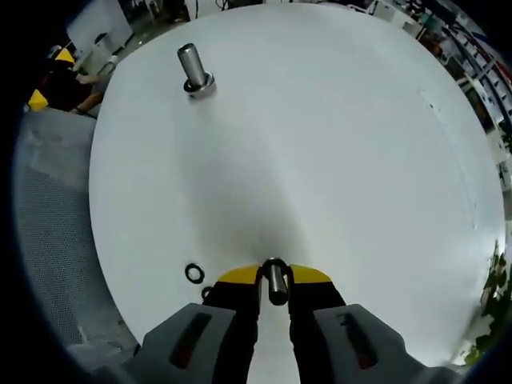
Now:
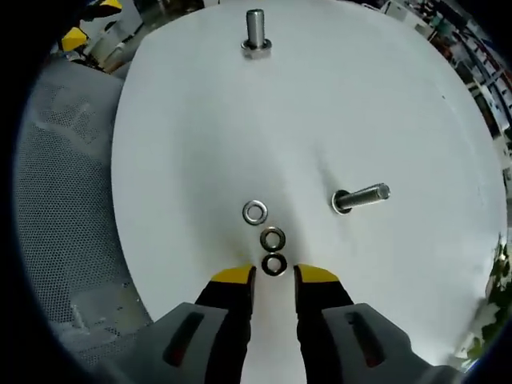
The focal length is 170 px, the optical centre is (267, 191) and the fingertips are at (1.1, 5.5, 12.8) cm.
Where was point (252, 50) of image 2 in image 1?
[194, 91]
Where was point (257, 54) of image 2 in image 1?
[200, 94]
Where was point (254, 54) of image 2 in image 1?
[197, 94]
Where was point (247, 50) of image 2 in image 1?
[190, 91]
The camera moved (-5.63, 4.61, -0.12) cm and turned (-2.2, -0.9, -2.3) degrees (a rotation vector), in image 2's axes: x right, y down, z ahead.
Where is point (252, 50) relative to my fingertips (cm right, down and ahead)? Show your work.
In image 1: (194, 91)
Lens distortion: too large to triangulate
Depth by eye ~ 14.6 cm
Right of the camera ~ -1.7 cm
Down from the camera ~ -16.4 cm
Offset = (right, down, depth) - fingertips = (-1.7, -16.4, 14.6) - (1.1, 5.5, 12.8) = (-2.8, -21.9, 1.8) cm
Is that point where the fingertips would close? no
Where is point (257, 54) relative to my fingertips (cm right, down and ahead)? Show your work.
In image 1: (200, 94)
Lens distortion: too large to triangulate
Depth by eye ~ 15.4 cm
Right of the camera ~ -1.2 cm
Down from the camera ~ -16.4 cm
Offset = (right, down, depth) - fingertips = (-1.2, -16.4, 15.4) - (1.1, 5.5, 12.8) = (-2.3, -21.9, 2.6) cm
Is that point where the fingertips would close? no
